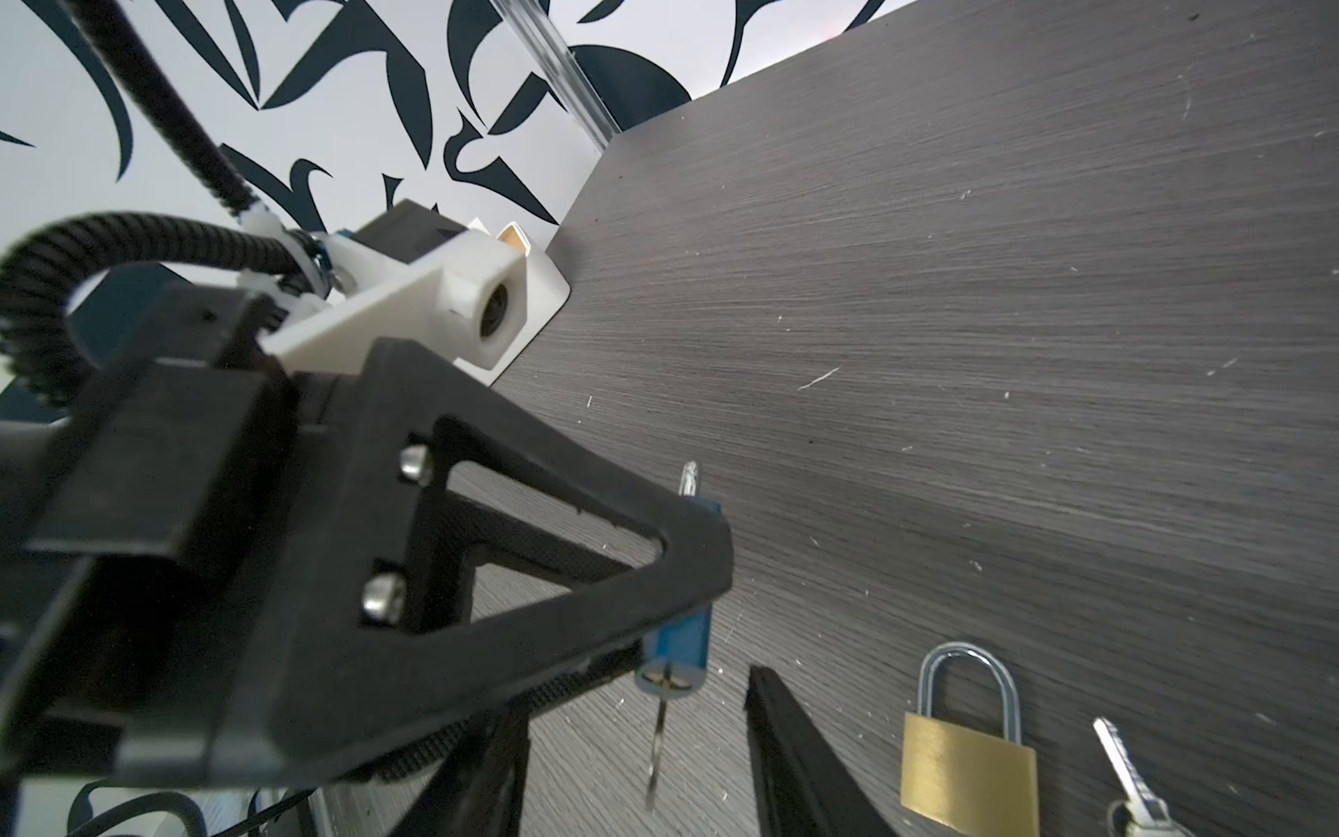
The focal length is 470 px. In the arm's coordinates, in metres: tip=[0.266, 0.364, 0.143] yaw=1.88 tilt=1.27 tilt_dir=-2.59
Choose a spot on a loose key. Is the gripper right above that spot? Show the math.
Loose key: pixel (1128, 762)
Where the gripper would land: (634, 691)
Gap right in the image ≈ 0.078 m
Gap up in the image ≈ -0.006 m
Image right, in the arm's axes = (cos(yaw), sin(yaw)) = (cos(1.88), sin(1.88)) = (-0.304, 0.953)
Image up, in the arm's axes = (-sin(yaw), cos(yaw)) = (-0.953, -0.304)
Move = gap right · image right + gap up · image up = 0.078 · (-0.304, 0.953) + (-0.006) · (-0.953, -0.304) = (-0.018, 0.076) m
Goal = tip + move = (0.266, 0.364) + (-0.018, 0.076) = (0.248, 0.440) m
Length of the move = √((-0.018)² + 0.076²) = 0.078 m
Lined up (within 0.02 m)? 0.078 ≥ 0.02, so no
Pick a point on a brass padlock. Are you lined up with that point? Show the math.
Brass padlock: pixel (967, 768)
Where the gripper would land: (634, 691)
Gap right in the image ≈ 0.038 m
Gap up in the image ≈ -0.005 m
Image right, in the arm's axes = (cos(yaw), sin(yaw)) = (cos(1.88), sin(1.88)) = (-0.304, 0.953)
Image up, in the arm's axes = (-sin(yaw), cos(yaw)) = (-0.953, -0.304)
Move = gap right · image right + gap up · image up = 0.038 · (-0.304, 0.953) + (-0.005) · (-0.953, -0.304) = (-0.007, 0.038) m
Goal = tip + move = (0.266, 0.364) + (-0.007, 0.038) = (0.259, 0.402) m
Length of the move = √((-0.007)² + 0.038²) = 0.039 m
Lined up (within 0.02 m)? 0.039 ≥ 0.02, so no
